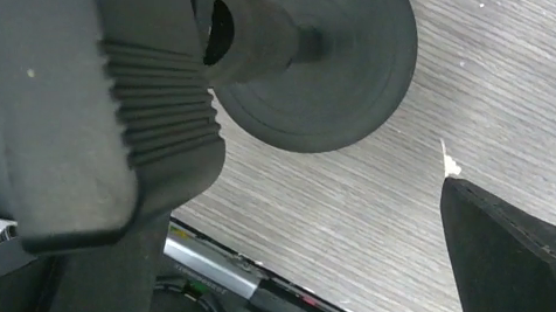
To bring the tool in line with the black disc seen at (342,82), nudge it right.
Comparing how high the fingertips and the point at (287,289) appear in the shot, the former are higher.
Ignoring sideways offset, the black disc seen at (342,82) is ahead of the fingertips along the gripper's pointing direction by 4 inches.
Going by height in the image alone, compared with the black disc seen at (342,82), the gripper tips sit lower.
